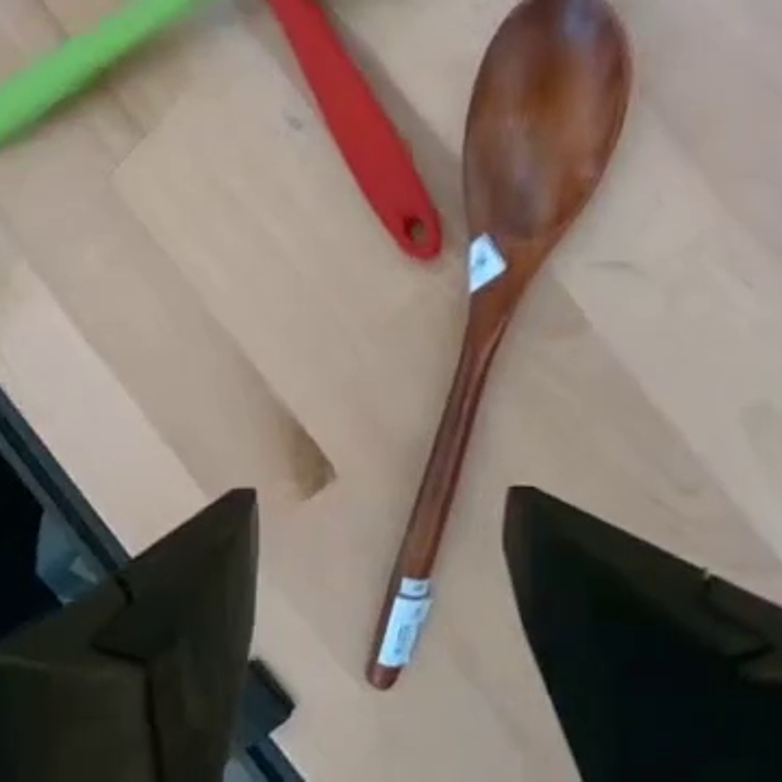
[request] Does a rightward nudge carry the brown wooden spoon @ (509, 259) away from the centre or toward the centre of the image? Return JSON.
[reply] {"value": "away from the centre"}
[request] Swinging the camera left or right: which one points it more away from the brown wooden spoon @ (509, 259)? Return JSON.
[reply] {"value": "left"}
